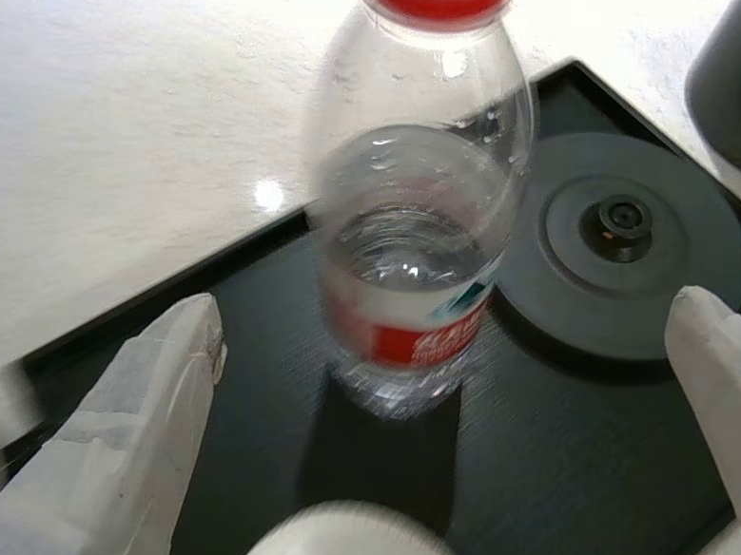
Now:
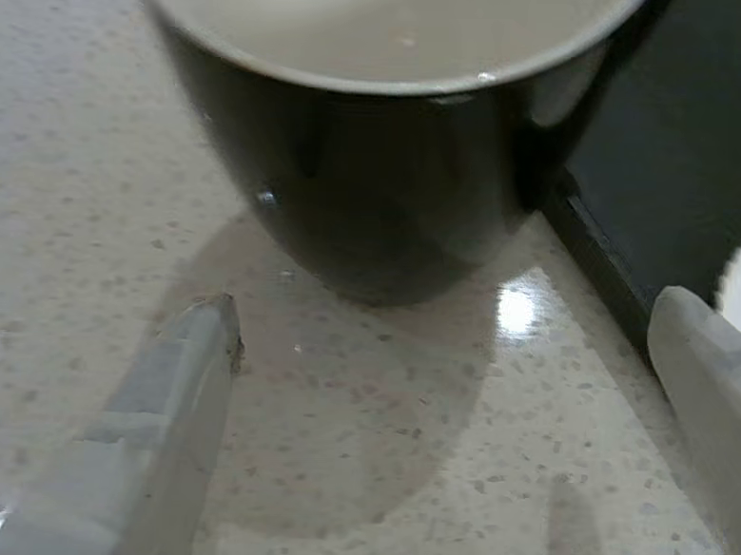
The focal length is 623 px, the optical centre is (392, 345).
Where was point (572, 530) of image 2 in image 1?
out of view
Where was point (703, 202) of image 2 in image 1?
[247, 510]
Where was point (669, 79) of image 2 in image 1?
[234, 399]
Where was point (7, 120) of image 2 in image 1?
out of view
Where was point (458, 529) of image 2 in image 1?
out of view
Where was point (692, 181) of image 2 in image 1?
[242, 492]
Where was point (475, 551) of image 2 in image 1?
out of view
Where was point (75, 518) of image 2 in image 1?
on the gripper
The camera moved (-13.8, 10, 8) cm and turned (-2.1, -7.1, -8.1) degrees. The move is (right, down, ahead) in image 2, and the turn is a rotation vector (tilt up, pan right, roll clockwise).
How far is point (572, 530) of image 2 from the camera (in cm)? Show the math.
In image 1: out of view, so can't triangulate
Depth ≈ 16.3 cm
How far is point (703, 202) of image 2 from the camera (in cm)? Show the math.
In image 1: (247, 510)
Lens distortion: small
Without the rotation = (247, 510) rotated by (2.1, 7.1, 8.1) degrees = (308, 466)
Shift in x = 308 − 703 = -395 px
Pixels from centre = 308 − 392 = -84 px
Depth = (focal length × move right − pixels from centre × move ahead) / shift = (623 × (-13.8) − (-84) × 8) / (-395) = (-8597.4 − (-672)) / (-395) = -7925.4 / (-395) = 20.1 cm
